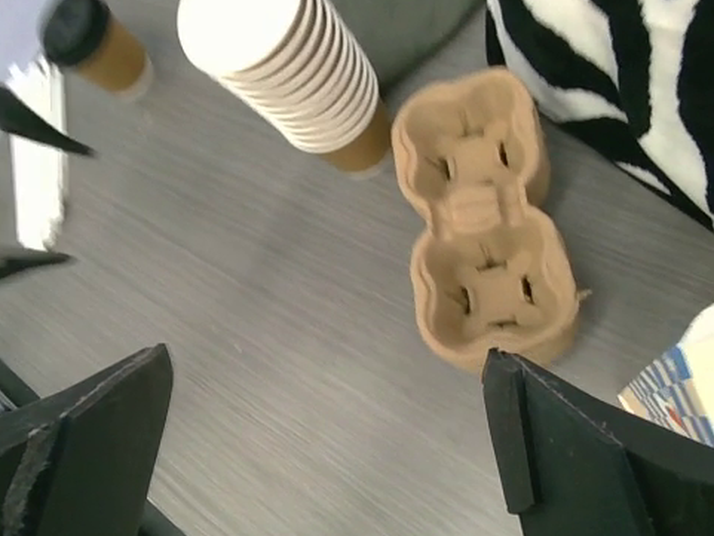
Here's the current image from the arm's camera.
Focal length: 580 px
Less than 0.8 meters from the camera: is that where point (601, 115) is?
yes
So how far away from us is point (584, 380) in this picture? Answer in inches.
17.4
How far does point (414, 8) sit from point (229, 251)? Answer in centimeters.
29.2
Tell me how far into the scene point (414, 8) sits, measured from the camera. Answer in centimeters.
55.4
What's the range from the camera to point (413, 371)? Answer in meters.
0.488
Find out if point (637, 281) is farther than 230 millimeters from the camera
yes
